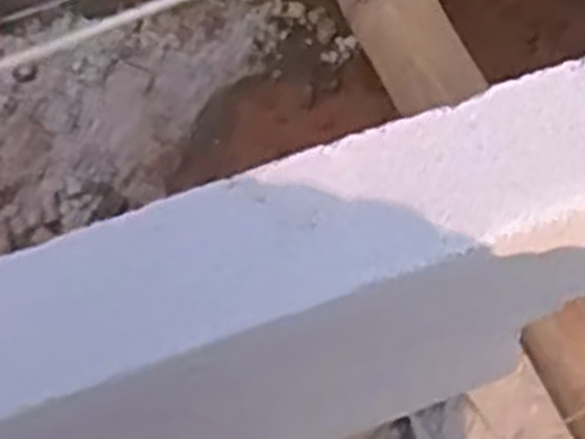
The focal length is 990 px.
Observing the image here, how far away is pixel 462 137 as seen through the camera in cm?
43.0

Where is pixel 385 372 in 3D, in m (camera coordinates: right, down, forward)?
(0.050, 0.079, 0.523)

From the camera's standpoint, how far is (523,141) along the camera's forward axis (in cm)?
42.2

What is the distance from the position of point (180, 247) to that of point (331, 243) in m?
0.06

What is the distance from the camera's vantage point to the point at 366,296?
417mm

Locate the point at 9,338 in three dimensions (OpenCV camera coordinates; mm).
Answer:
(-111, 47, 445)

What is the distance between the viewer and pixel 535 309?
19.47 inches

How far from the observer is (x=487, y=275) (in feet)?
1.43

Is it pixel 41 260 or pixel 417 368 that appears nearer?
pixel 41 260

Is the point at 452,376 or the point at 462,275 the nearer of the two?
the point at 462,275

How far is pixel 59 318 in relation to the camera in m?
0.44

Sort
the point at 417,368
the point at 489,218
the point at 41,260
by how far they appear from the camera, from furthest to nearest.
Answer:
the point at 417,368 > the point at 41,260 > the point at 489,218

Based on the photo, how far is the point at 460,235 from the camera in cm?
41.1

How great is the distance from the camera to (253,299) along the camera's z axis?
42.2 cm

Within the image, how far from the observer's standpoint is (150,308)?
0.43 m

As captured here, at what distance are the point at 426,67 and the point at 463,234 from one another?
302 mm

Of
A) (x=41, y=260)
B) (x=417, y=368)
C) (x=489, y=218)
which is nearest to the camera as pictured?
(x=489, y=218)

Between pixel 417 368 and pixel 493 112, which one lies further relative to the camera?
pixel 417 368

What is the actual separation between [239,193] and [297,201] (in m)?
0.03

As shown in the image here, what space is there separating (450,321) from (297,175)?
4.01 inches

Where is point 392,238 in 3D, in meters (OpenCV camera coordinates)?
(0.042, 0.008, 0.419)

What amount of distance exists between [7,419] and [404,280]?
0.548 feet

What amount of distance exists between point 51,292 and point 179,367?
6.2cm
